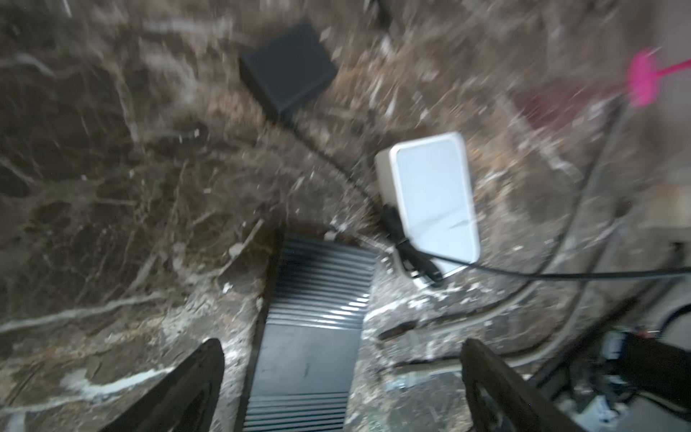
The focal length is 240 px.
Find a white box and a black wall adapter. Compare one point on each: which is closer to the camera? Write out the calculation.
White box: at (423, 177), depth ≈ 18.5 cm
Black wall adapter: at (289, 69), depth ≈ 14.2 cm
Comparison: 14.2 < 18.5
Closer: black wall adapter
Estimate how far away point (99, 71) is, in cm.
12.9
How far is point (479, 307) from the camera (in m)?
0.24
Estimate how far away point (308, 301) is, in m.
0.15
